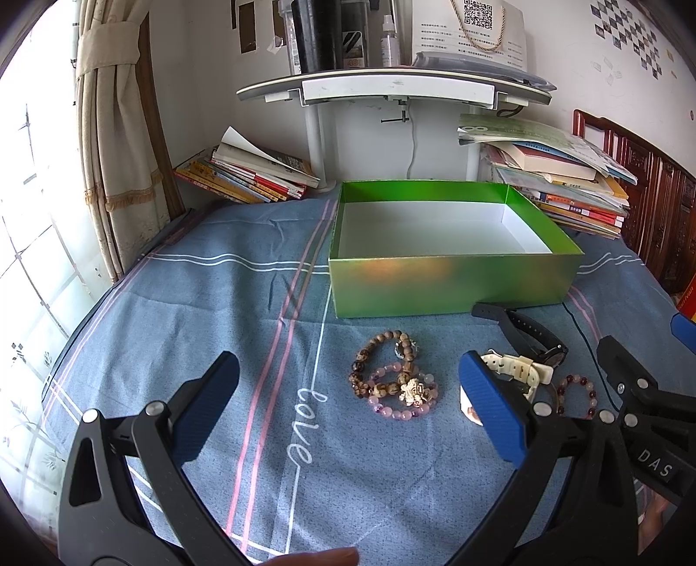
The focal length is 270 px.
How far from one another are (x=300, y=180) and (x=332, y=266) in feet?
1.088

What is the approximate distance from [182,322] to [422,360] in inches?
10.60

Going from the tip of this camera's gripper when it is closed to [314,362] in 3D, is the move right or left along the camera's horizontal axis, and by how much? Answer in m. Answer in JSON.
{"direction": "left", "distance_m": 0.029}

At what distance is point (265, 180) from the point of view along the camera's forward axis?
0.492m

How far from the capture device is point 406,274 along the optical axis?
226mm

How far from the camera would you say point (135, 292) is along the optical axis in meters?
0.326

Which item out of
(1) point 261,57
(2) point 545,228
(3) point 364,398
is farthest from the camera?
(1) point 261,57

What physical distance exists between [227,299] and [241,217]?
0.246m

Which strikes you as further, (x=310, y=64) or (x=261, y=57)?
(x=261, y=57)

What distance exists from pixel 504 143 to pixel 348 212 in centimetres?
29.9

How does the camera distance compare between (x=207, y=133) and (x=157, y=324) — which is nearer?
(x=157, y=324)

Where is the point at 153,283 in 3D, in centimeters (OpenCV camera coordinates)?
(-30.6, 1.1, 34.3)

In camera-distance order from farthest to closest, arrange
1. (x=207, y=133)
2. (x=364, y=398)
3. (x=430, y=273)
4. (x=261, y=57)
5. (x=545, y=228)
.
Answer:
1. (x=207, y=133)
2. (x=261, y=57)
3. (x=545, y=228)
4. (x=430, y=273)
5. (x=364, y=398)

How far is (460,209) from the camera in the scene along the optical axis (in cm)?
38.7

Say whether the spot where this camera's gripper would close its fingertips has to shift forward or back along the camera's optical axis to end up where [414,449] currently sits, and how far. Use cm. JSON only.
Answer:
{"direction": "forward", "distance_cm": 2.7}

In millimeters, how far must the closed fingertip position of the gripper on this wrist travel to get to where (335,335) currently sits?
122

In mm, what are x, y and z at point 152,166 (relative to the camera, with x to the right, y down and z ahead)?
(-374, -211, 380)

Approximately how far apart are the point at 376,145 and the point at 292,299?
44.8 cm

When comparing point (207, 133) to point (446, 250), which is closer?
point (446, 250)

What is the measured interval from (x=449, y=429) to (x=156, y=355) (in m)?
0.297

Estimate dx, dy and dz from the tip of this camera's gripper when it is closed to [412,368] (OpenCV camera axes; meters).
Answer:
(0.053, 0.040, 0.072)

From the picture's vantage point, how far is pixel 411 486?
0.135 metres

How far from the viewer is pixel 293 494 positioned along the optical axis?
0.440 feet

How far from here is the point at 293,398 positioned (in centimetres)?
19.9

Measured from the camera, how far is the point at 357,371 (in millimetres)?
211

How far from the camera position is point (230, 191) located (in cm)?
51.3

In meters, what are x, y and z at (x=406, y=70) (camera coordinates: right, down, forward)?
(0.072, -0.250, 0.249)
